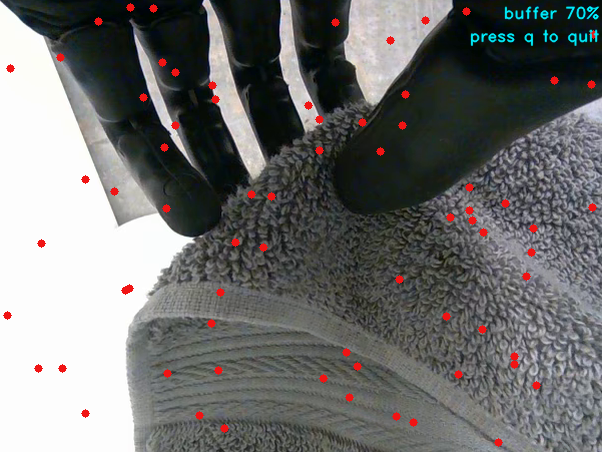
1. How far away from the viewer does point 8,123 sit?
around 48.0 cm
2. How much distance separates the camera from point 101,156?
around 64.8 cm
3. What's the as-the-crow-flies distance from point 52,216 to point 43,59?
around 24.0 cm
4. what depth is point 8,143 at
around 47.2 cm
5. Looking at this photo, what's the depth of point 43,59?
around 57.2 cm
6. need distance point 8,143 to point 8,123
around 2.8 cm
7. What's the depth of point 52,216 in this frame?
around 51.6 cm
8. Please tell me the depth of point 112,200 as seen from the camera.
around 67.3 cm
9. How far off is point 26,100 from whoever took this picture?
around 52.0 cm
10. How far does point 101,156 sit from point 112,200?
around 7.5 cm
